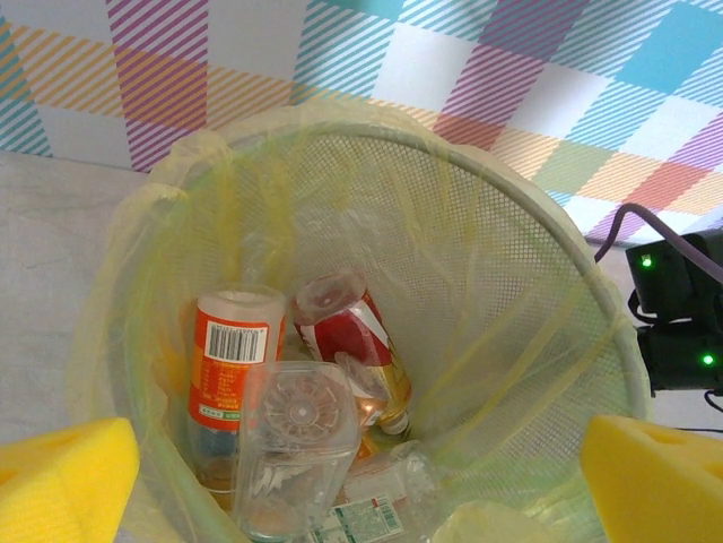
In the approach direction, what's the distance between the fingertips and the bottle at [337, 319]? Report lengths in centimeters. Reply in plain English.
I'd say 22.8 centimeters.
In the approach direction, what's the distance between the fingertips and the bin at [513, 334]? Report lengths in centimeters. Reply in plain English.
I'd say 19.8 centimeters.
In the approach direction, what's the distance between the fingertips and the orange label at [229, 347]? Report lengths in centimeters. Reply in plain English.
I'd say 15.5 centimeters.
What's the lateral misalignment of the orange label at [229, 347] relative to the jaws? Report lengths in centimeters. Reply in plain English.
It comes to 7.7 centimeters left.
